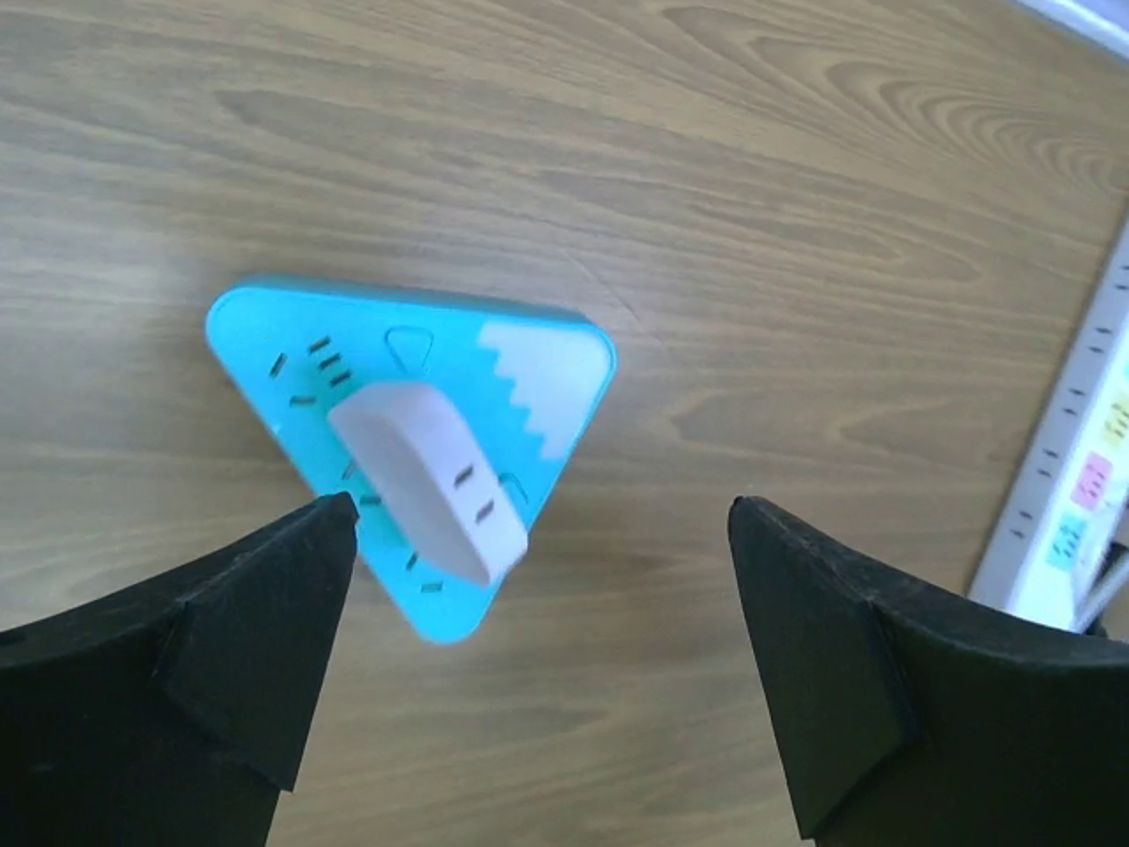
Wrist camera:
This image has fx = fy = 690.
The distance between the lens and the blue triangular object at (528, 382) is 24.1 cm.
